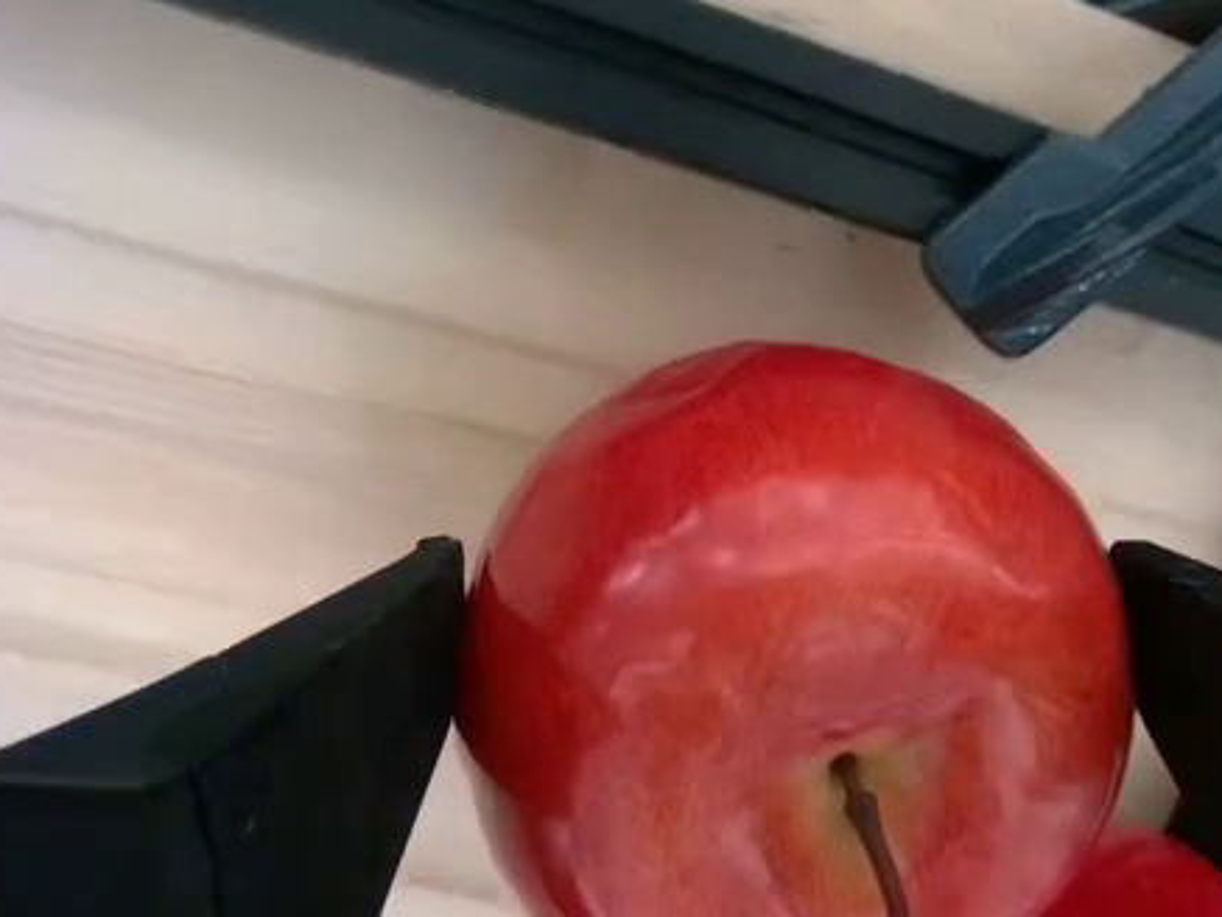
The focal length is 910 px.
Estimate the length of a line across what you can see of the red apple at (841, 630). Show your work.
Real size ≈ 6.6 cm
Edge pixels: (471, 630), (1122, 630)
Size in pixels = 1122 - 471 = 651 px
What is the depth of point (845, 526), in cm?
8.1
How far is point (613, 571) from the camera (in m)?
0.081
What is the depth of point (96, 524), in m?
0.140
